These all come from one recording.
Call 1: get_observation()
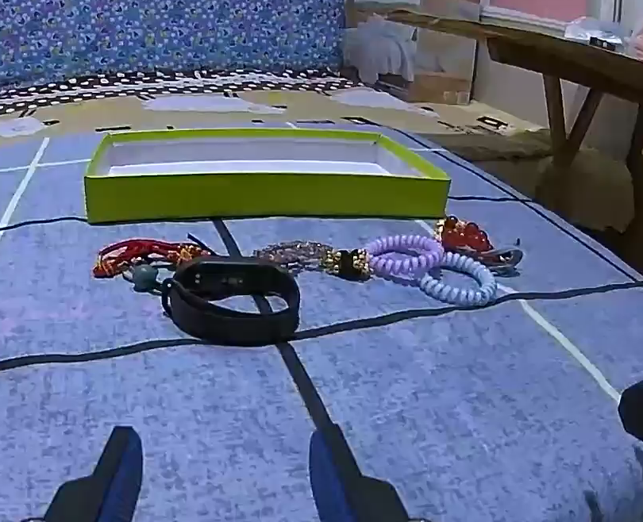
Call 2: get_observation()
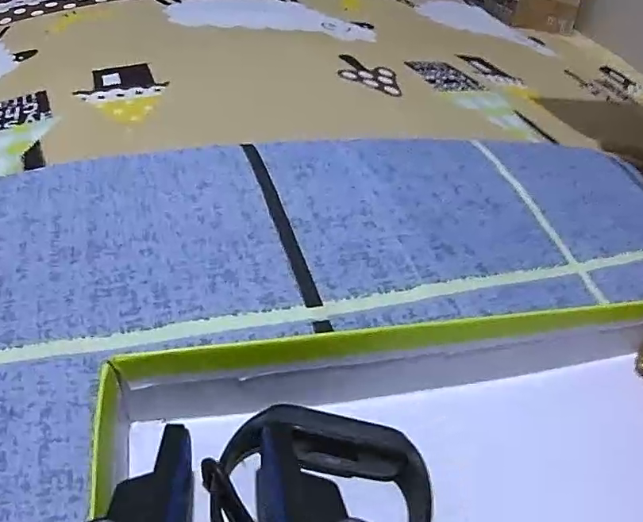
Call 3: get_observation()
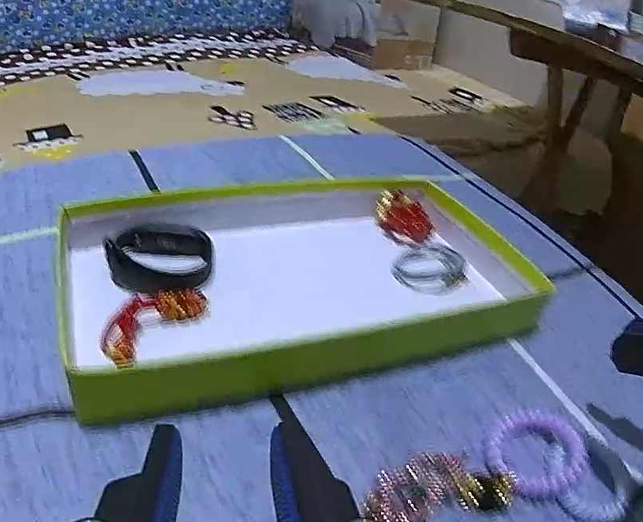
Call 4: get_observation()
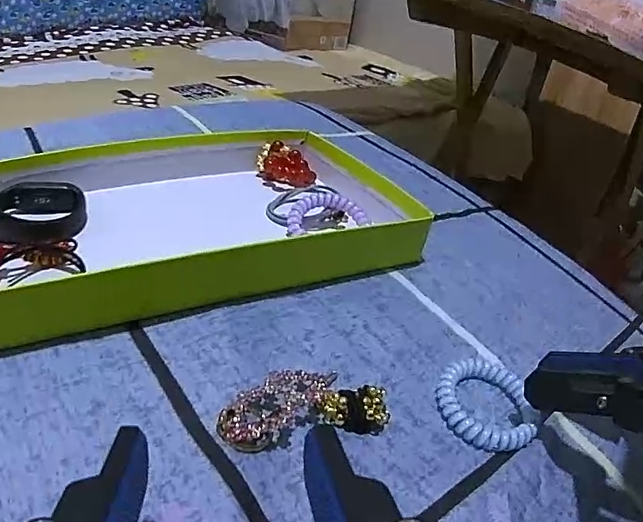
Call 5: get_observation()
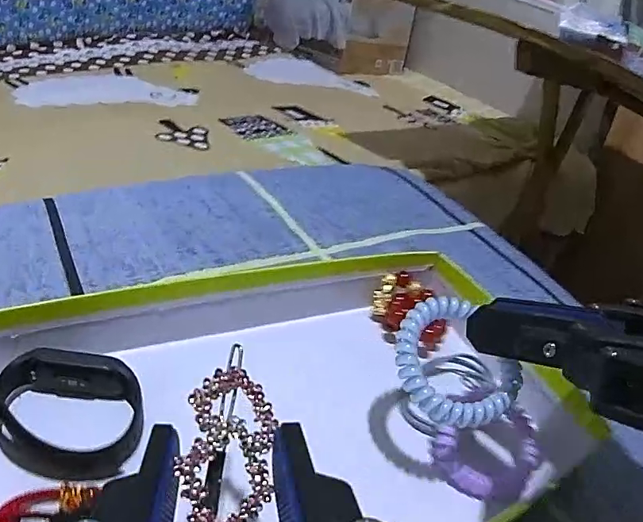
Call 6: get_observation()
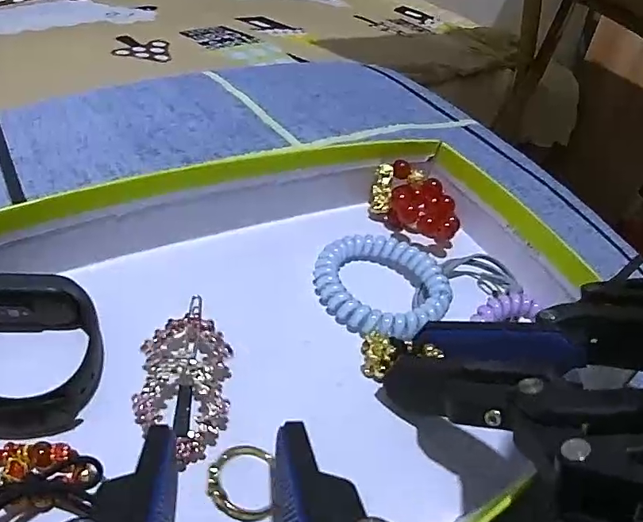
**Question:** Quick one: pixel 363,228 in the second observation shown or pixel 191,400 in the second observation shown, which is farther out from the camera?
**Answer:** pixel 363,228 in the second observation shown

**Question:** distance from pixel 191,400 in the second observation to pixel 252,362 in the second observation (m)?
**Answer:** 0.023 m

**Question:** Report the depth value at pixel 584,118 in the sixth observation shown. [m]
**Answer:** 1.100 m

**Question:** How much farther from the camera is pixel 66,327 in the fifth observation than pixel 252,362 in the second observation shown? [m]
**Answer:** 0.053 m

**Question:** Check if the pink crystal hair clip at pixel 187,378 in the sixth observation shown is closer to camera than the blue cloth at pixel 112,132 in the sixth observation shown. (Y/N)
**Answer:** Y

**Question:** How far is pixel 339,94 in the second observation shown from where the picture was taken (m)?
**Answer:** 0.526 m

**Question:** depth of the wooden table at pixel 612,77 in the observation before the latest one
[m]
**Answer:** 0.405 m

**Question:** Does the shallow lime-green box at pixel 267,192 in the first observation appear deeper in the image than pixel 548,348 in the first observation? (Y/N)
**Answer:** Y

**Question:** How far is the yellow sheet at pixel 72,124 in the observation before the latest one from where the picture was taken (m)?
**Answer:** 0.642 m

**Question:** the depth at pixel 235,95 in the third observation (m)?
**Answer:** 0.906 m

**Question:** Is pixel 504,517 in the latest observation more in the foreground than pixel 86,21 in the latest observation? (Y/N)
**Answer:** Y

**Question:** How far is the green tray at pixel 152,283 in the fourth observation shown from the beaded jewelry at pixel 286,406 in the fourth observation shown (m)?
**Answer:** 0.081 m

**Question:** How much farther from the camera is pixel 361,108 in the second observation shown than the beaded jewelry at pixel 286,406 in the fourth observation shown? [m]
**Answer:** 0.320 m

